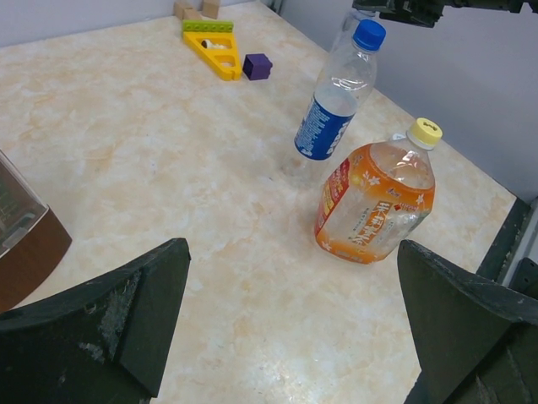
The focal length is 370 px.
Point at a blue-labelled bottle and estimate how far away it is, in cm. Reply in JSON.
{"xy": [348, 75], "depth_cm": 39.3}
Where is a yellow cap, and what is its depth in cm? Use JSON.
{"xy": [425, 130], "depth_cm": 35.0}
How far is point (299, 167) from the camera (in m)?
0.509
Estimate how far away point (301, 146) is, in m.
0.473
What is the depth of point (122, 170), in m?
0.455
